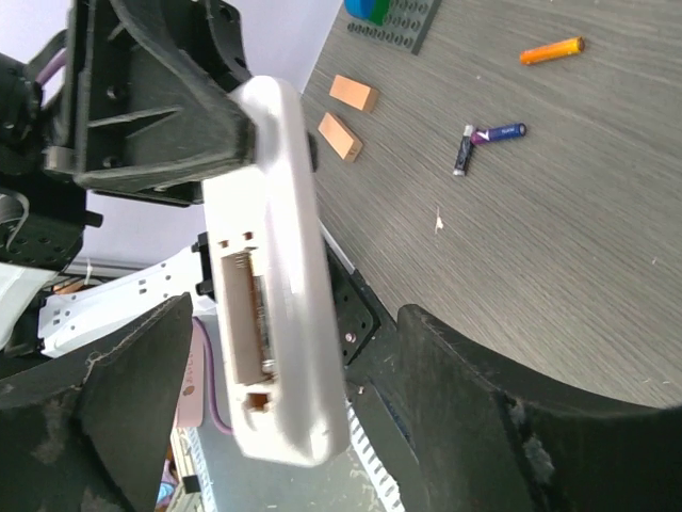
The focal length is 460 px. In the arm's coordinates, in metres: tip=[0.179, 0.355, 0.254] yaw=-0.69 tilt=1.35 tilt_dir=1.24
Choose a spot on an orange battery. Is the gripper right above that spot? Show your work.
Orange battery: at (570, 47)
Spot straight below the gripper: (292, 309)
Error right in the picture ≈ 0.005 m
Error up in the picture ≈ 0.203 m
Picture right, in the arm's axes = (cos(yaw), sin(yaw)) = (cos(-0.69), sin(-0.69)) = (0.771, -0.637)
Picture up, in the arm's axes = (-sin(yaw), cos(yaw)) = (0.637, 0.771)
Move = error right * picture right + error up * picture up = 0.005 * (0.771, -0.637) + 0.203 * (0.637, 0.771) = (0.133, 0.153) m
Target = tip + move = (0.179, 0.355) + (0.133, 0.153) = (0.312, 0.508) m
Length of the move = sqrt(0.133^2 + 0.153^2) = 0.203 m
Lined up (within 0.02 m)? 0.203 >= 0.02, so no
